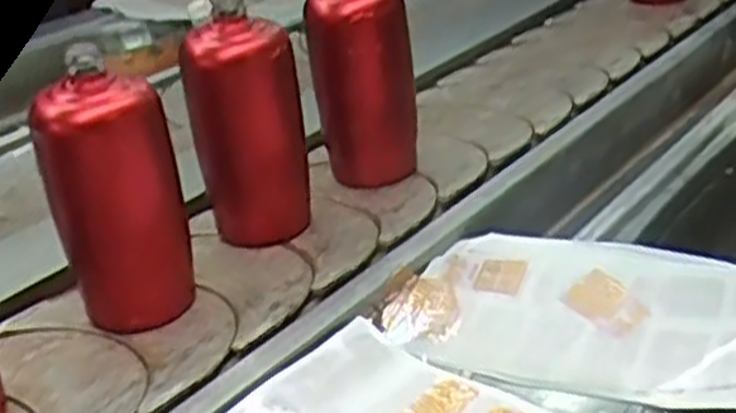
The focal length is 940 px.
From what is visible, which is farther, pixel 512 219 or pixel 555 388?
pixel 512 219

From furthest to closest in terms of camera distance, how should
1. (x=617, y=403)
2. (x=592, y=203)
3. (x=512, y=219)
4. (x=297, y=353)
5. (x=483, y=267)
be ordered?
(x=592, y=203) > (x=512, y=219) > (x=483, y=267) > (x=297, y=353) > (x=617, y=403)

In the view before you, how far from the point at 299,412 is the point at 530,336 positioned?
161 mm

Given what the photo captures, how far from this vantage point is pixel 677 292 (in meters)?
0.601

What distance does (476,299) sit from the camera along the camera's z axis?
64.9 centimetres

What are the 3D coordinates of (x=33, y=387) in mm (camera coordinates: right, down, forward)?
(-213, 115, 605)

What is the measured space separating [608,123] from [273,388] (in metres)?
0.469

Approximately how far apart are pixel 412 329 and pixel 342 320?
4.8cm

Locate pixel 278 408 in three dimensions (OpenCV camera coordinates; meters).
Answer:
(-0.053, 0.119, 0.555)

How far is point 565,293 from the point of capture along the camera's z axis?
0.635 metres

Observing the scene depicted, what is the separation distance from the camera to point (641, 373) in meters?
0.557

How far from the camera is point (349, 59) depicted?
790 millimetres

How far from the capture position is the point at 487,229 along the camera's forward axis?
731 mm

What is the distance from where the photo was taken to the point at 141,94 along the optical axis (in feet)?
2.022

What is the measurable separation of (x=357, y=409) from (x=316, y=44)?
14.09 inches

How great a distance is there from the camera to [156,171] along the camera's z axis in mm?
633

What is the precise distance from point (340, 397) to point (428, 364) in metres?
0.065

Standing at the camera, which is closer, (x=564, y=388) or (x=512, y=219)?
(x=564, y=388)

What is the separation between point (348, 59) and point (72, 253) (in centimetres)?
28.1

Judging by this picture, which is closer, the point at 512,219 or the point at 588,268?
the point at 588,268

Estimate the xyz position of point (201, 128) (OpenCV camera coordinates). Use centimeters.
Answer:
(-12.8, -6.0, 73.1)

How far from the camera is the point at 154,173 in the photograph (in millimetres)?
632

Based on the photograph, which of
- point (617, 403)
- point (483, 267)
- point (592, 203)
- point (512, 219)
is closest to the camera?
point (617, 403)
